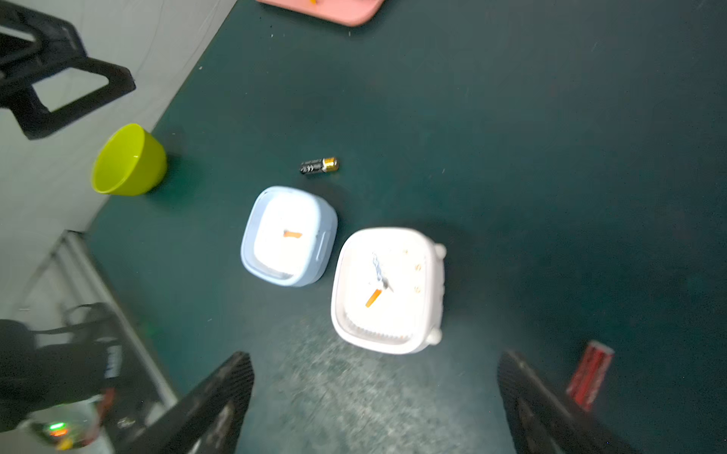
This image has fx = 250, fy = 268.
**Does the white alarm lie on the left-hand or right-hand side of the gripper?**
right

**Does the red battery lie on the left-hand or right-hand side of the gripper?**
right

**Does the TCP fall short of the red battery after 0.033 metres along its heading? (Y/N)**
Y

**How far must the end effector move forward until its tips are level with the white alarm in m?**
0.101 metres

